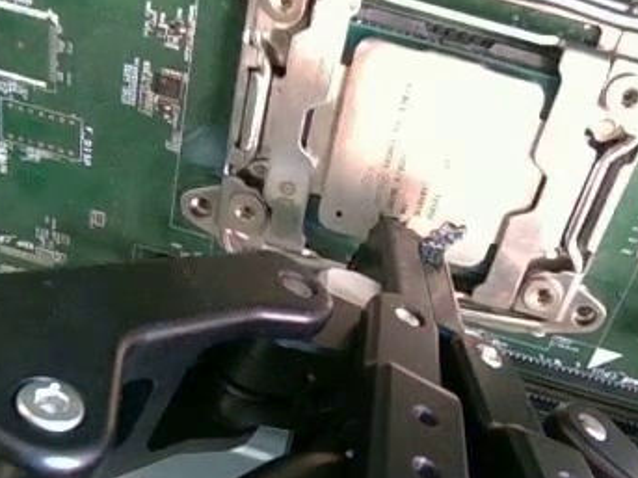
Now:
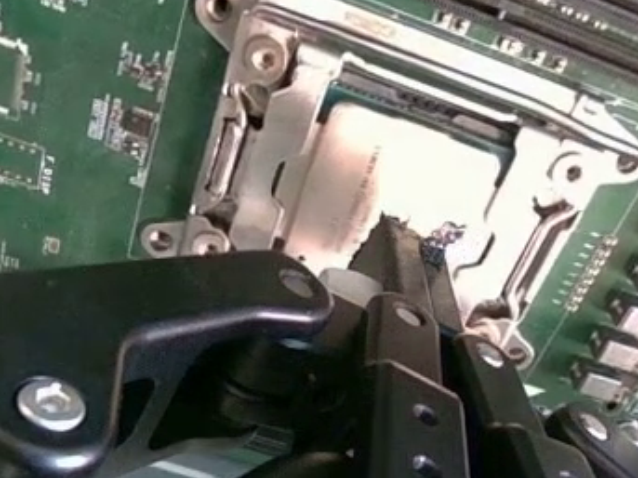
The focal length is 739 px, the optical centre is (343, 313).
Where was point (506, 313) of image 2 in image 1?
[568, 265]
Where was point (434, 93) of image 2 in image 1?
[466, 21]
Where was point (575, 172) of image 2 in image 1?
[633, 96]
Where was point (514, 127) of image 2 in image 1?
[557, 51]
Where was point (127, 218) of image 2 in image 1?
[166, 185]
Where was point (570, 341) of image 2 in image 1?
out of view
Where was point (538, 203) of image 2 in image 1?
[593, 137]
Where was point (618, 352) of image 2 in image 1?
out of view
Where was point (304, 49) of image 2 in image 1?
out of view
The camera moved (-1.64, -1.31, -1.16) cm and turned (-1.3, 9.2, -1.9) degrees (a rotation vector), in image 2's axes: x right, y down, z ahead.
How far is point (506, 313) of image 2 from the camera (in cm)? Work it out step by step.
Match in image 1: (568, 265)
Lens distortion: small
Without the rotation = (568, 265) rotated by (1.3, -9.2, 1.9) degrees = (445, 255)
Parallax in x = 445 - 506 = -61 px
Pixels from centre = 445 - 343 = 102 px
Depth = (focal length * move right - pixels from centre * move ahead) / parallax = (739 * (-1.64) - 102 * (-1.16)) / (-61) = (-1211.96 - (-118.32)) / (-61) = -1093.64 / (-61) = 17.9 cm
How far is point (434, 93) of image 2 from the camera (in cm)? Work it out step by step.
Match in image 1: (466, 21)
Lens distortion: small
Without the rotation = (466, 21) rotated by (1.3, -9.2, 1.9) degrees = (357, 8)
Parallax in y = 8 - 93 = -85 px
Pixels from centre = 8 - 313 = -305 px
Depth = (focal length * move down - pixels from centre * move ahead) / parallax = (739 * (-1.31) - (-305) * (-1.16)) / (-85) = (-968.09 - 353.8) / (-85) = -1321.89 / (-85) = 15.6 cm
